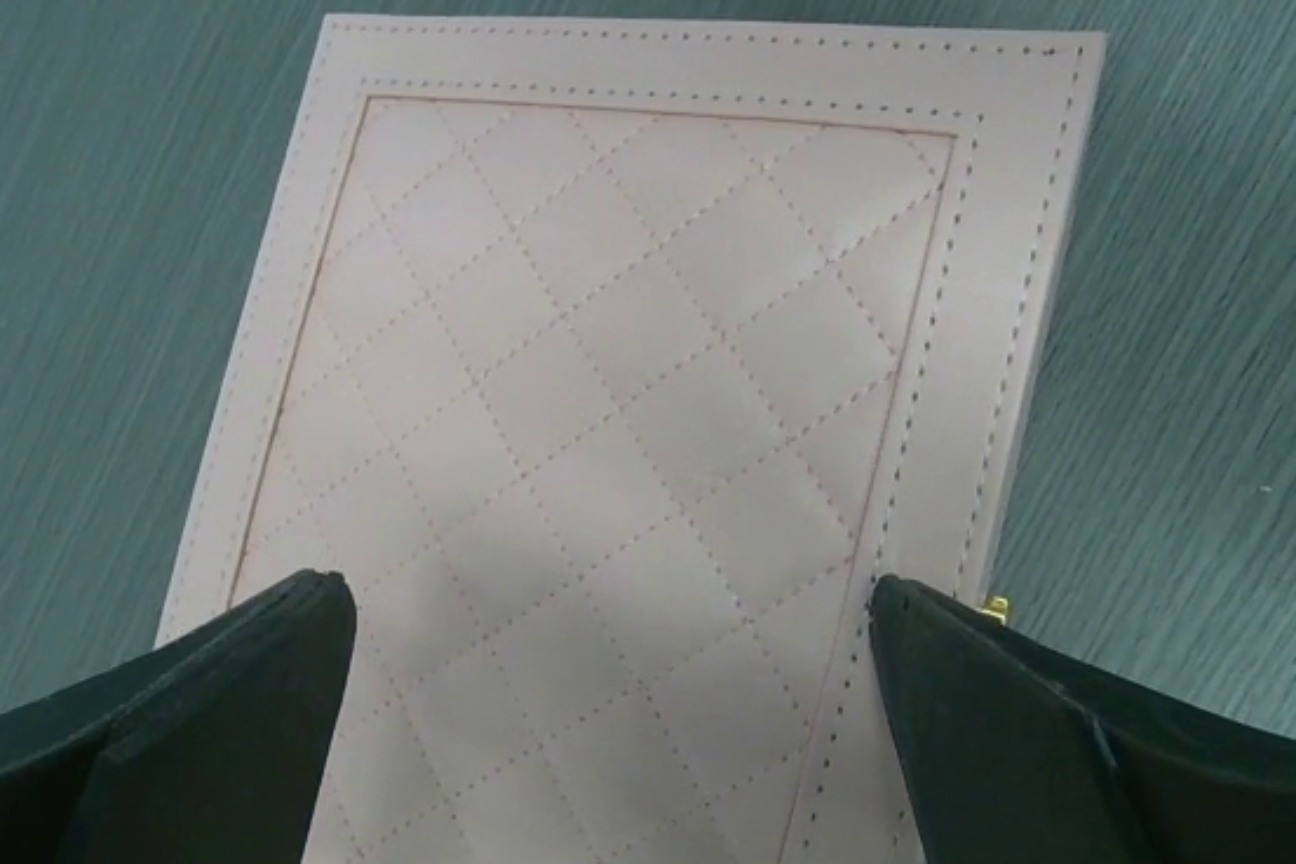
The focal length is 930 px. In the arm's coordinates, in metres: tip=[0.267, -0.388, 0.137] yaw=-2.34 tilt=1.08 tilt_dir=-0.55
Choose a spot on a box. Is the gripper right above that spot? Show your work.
Box: pixel (635, 461)
Going straight down, the gripper lands at: (648, 604)
Gap right in the image ≈ -0.002 m
Gap up in the image ≈ 0.025 m
Image right, in the arm's axes = (cos(yaw), sin(yaw)) = (cos(-2.34), sin(-2.34)) = (-0.696, -0.718)
Image up, in the arm's axes = (-sin(yaw), cos(yaw)) = (0.718, -0.696)
Move = gap right × image right + gap up × image up = -0.002 × (-0.696, -0.718) + 0.025 × (0.718, -0.696) = (0.019, -0.016) m
Goal = tip + move = (0.267, -0.388) + (0.019, -0.016) = (0.286, -0.404) m
Length of the move = √(0.019² + (-0.016)²) = 0.025 m
Lined up (within 0.02 m)? 0.025 ≥ 0.02, so no
